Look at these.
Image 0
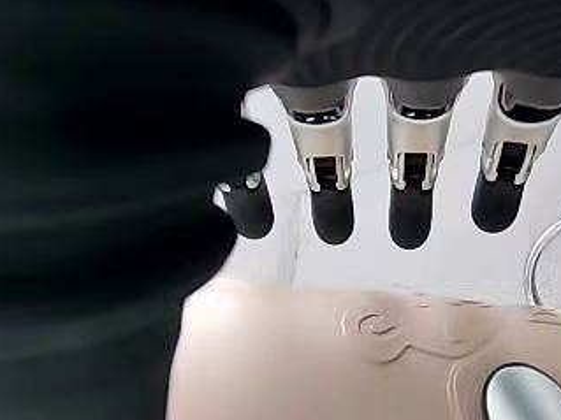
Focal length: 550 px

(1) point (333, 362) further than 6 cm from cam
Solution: Yes.
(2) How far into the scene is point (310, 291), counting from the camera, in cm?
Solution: 15.3
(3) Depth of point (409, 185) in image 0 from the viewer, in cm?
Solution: 17.0
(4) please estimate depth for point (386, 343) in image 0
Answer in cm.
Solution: 13.7
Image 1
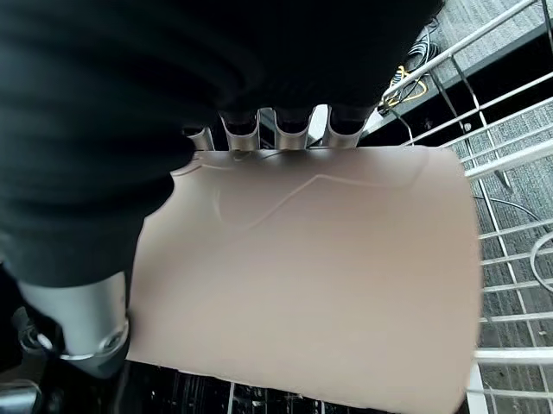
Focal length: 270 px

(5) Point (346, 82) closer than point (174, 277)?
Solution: Yes.
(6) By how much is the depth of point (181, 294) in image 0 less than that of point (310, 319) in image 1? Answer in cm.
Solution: 2.5
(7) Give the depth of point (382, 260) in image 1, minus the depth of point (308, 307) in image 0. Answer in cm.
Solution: -6.0
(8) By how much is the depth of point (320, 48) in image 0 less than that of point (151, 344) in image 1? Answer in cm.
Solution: 2.4
